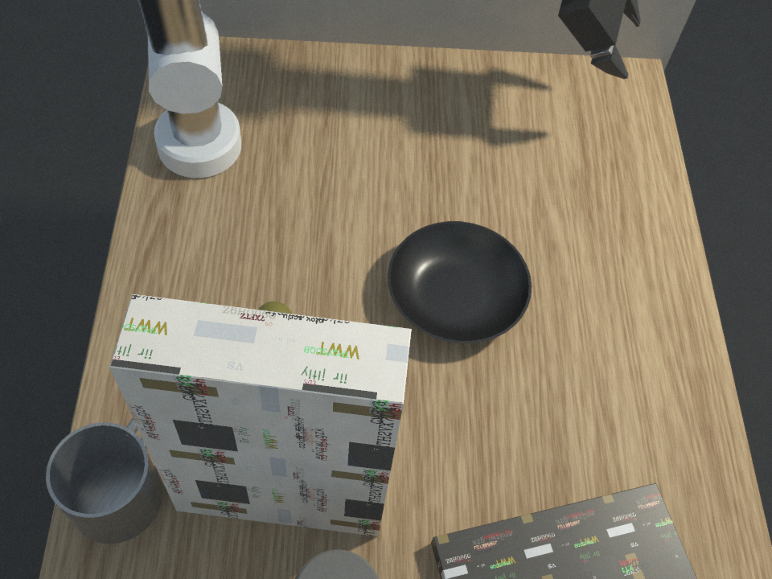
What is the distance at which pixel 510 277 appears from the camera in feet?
3.071

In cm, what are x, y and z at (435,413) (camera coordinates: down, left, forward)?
(12.4, -4.9, 86.2)

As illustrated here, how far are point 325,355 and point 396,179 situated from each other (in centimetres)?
49.2

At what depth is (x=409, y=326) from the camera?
2.994 feet

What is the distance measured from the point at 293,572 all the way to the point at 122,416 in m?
0.227

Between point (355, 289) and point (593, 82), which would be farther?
point (593, 82)

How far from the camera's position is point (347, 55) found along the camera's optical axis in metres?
1.119

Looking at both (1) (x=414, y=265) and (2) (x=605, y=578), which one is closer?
(2) (x=605, y=578)

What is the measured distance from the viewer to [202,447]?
64.8 centimetres

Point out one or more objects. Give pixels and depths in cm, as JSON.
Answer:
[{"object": "box", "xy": [265, 410], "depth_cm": 57.6}, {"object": "bowl", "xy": [459, 282], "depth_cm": 94.1}]

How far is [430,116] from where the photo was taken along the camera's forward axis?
3.518 ft

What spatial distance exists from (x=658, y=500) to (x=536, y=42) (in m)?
0.613

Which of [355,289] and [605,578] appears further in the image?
[355,289]

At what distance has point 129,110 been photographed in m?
1.975

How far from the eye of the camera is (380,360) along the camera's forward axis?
21.98 inches

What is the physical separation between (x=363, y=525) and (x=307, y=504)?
2.49 inches

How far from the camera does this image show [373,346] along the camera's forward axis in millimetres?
563

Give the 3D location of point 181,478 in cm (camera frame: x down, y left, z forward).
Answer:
(15.7, 16.9, 71.5)
